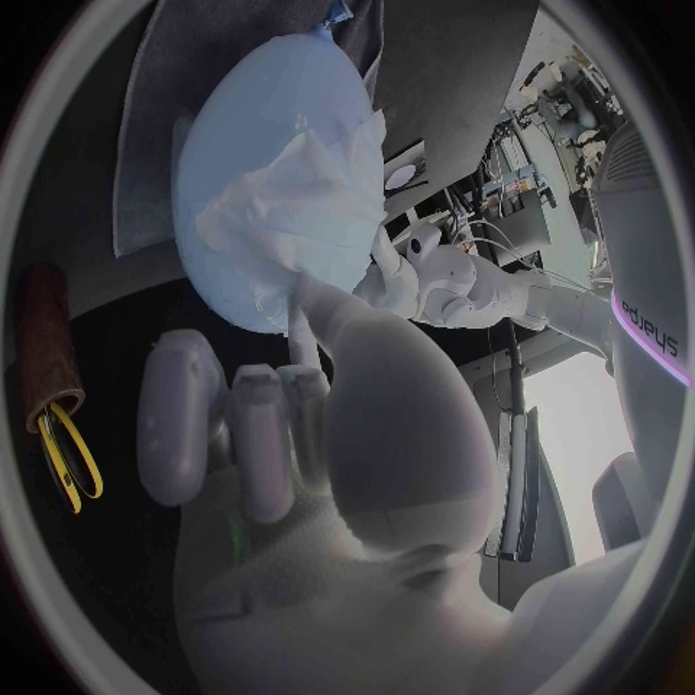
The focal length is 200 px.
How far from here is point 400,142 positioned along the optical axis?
25.3 cm

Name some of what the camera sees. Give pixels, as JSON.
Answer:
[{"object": "brown holder", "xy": [45, 326]}]

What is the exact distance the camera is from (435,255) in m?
0.254

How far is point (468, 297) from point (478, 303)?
21 millimetres

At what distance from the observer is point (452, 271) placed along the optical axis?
0.800 ft

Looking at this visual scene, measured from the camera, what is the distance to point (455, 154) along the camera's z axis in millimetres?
332

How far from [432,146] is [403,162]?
0.068 m

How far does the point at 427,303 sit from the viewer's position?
28.3 centimetres

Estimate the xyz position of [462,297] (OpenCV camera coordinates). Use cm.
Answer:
(17.7, -5.8, 25.2)

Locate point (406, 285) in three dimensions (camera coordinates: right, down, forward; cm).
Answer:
(8.0, -6.1, 23.4)

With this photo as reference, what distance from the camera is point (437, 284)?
252 millimetres

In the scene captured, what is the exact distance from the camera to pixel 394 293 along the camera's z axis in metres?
0.250

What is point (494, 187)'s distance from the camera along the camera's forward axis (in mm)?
873
